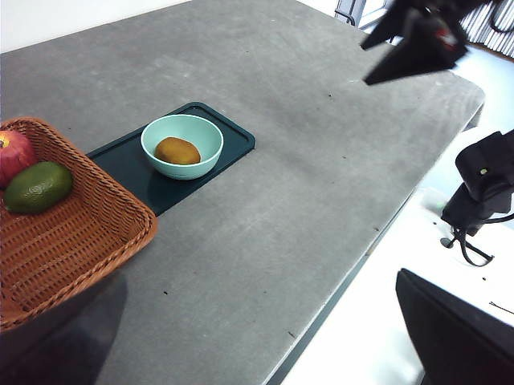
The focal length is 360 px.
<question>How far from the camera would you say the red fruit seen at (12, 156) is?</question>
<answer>About 459mm</answer>
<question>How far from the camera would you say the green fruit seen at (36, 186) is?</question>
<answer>About 452mm</answer>
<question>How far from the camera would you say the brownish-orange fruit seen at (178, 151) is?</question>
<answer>About 543mm</answer>
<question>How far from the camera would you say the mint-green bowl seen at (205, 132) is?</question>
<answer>About 596mm</answer>
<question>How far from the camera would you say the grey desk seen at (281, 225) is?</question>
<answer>About 537mm</answer>
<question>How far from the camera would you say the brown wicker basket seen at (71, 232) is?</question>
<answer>About 469mm</answer>
